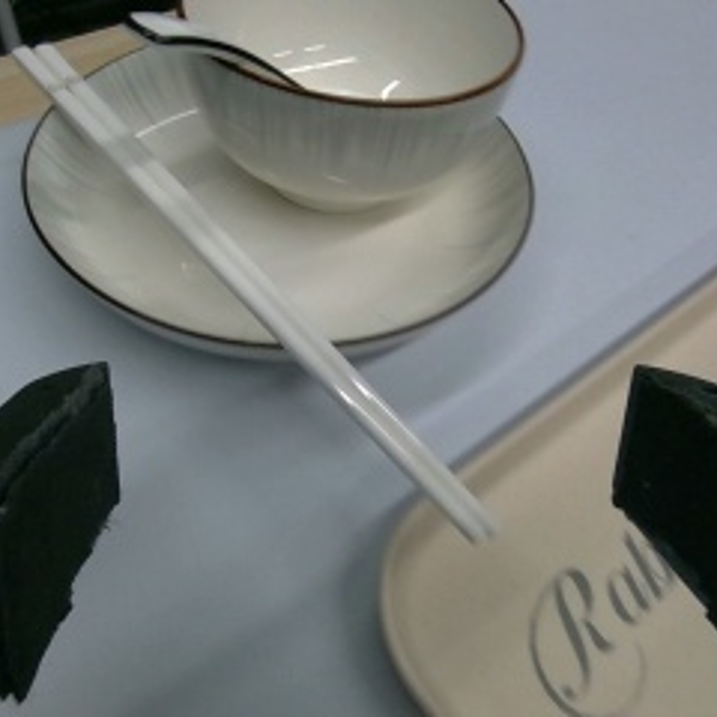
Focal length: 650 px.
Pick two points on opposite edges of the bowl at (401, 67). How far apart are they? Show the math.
Real size ≈ 9.5 cm
Edge pixels: (201, 106), (500, 106)
Apparent size = 500 − 201 = 299 px
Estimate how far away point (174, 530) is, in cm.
18.3
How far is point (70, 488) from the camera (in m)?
0.080
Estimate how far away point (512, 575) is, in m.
0.178
